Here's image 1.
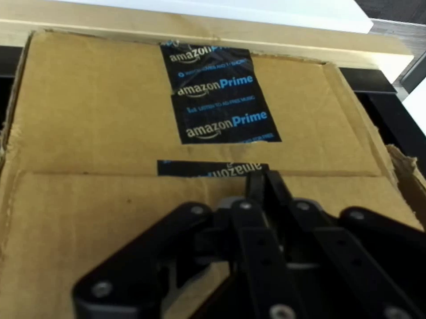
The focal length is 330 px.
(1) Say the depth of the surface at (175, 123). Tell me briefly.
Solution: About 20.3 centimetres from the camera.
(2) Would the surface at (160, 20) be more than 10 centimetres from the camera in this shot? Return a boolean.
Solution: true
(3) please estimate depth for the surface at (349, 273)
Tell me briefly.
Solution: Around 8.6 centimetres.
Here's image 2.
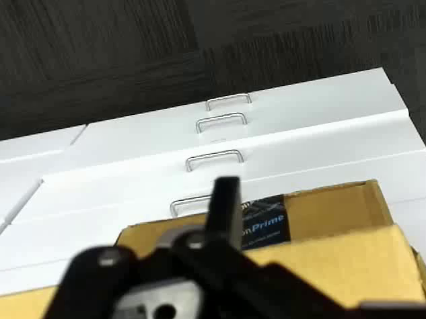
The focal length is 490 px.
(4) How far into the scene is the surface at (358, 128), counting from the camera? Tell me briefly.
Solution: Approximately 93.5 centimetres.
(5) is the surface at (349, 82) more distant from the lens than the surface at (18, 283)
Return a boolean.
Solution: true
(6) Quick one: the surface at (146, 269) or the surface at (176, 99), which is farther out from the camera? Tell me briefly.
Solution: The surface at (176, 99) lies farther out.
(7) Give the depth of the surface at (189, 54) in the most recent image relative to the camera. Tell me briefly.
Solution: Maybe 134.2 centimetres.
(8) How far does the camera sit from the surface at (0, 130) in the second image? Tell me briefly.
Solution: The depth is 153.4 centimetres.
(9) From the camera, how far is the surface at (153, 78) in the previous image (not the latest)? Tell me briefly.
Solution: It's roughly 22.5 centimetres from the lens.
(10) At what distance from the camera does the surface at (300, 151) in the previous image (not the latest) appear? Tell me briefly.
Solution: About 21.1 centimetres from the camera.
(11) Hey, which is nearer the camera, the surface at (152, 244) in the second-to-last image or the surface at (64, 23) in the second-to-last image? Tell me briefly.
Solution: It looks like the surface at (152, 244) in the second-to-last image is nearer.
